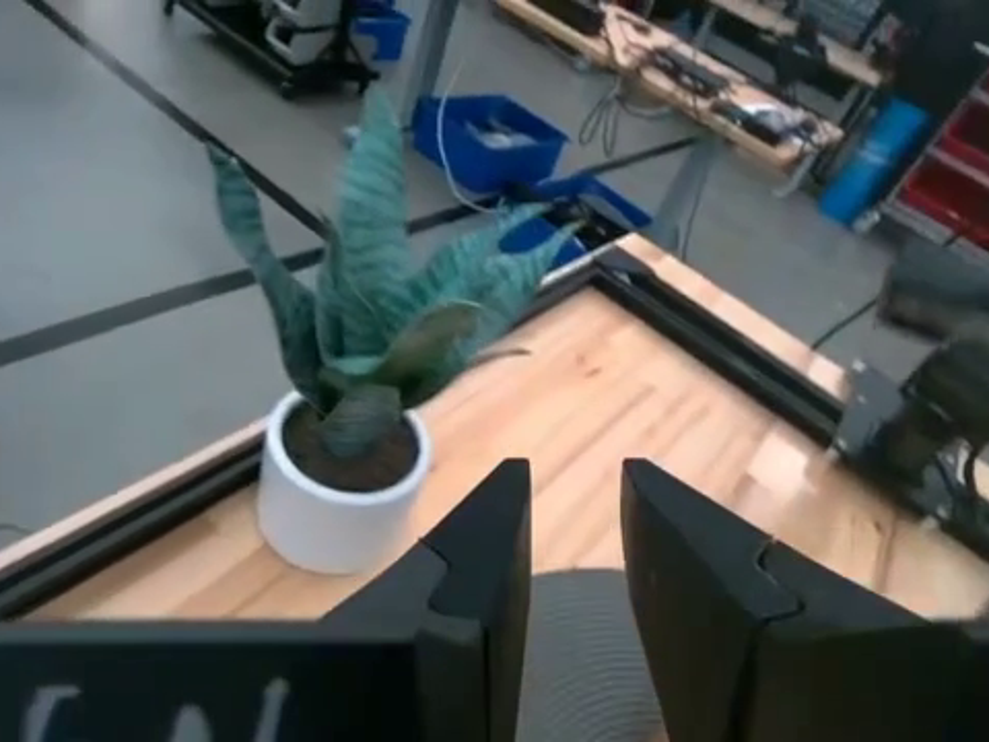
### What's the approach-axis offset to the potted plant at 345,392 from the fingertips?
21.6 cm.

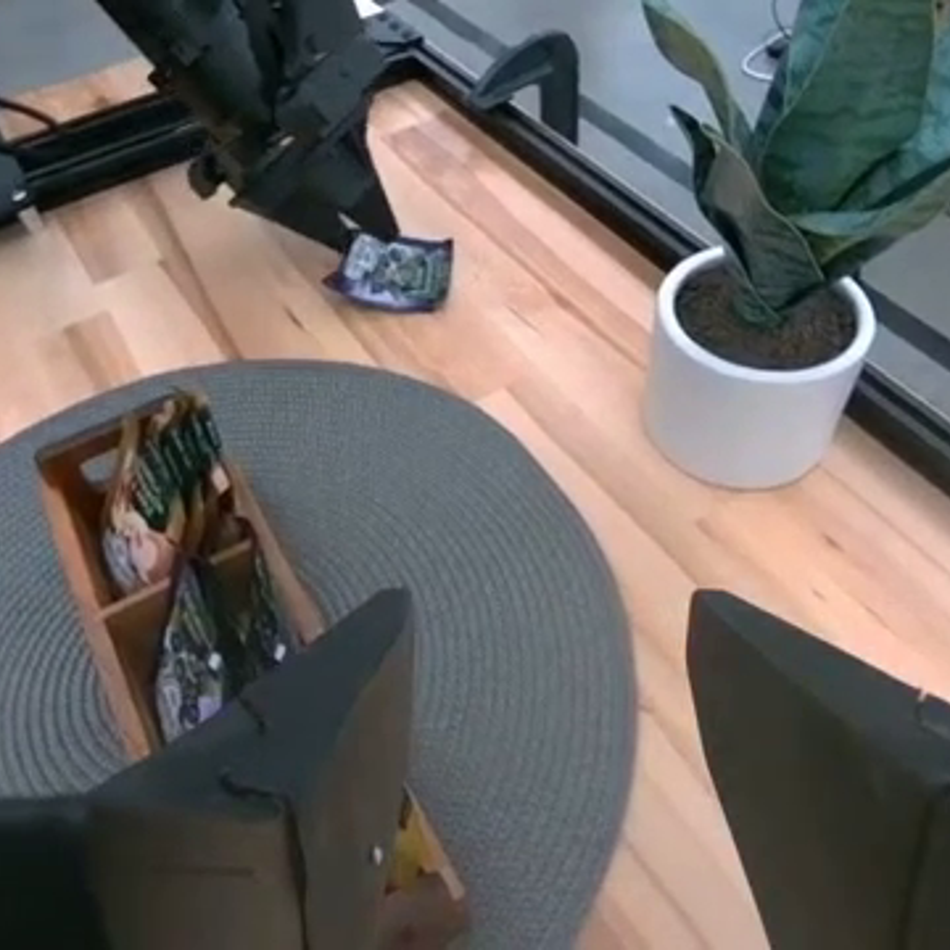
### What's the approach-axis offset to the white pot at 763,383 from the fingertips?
25.3 cm.

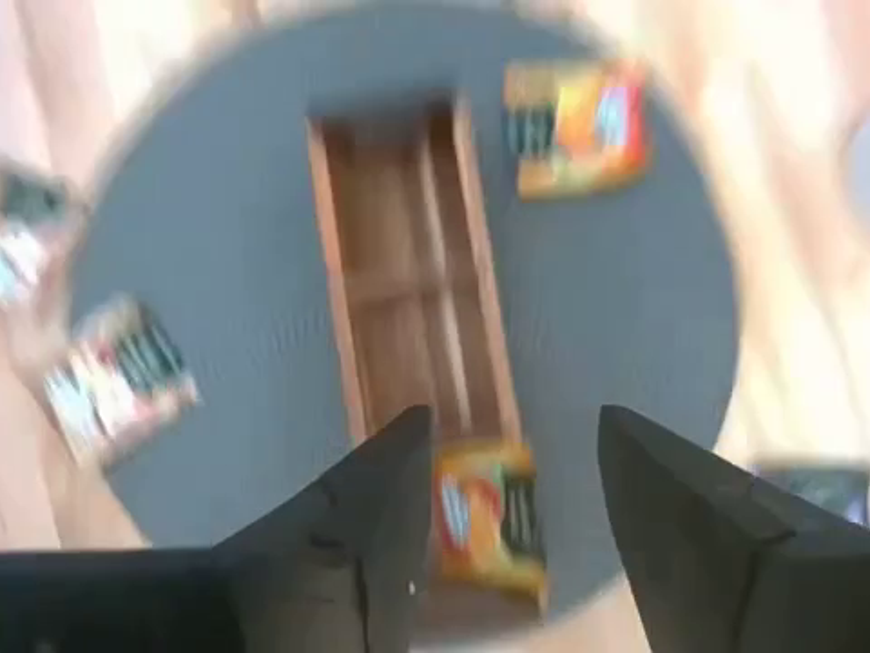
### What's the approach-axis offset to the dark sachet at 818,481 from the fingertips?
16.8 cm.

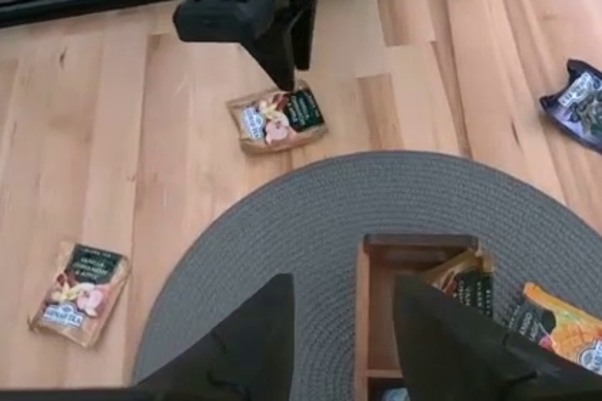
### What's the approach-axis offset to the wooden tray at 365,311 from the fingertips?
15.4 cm.

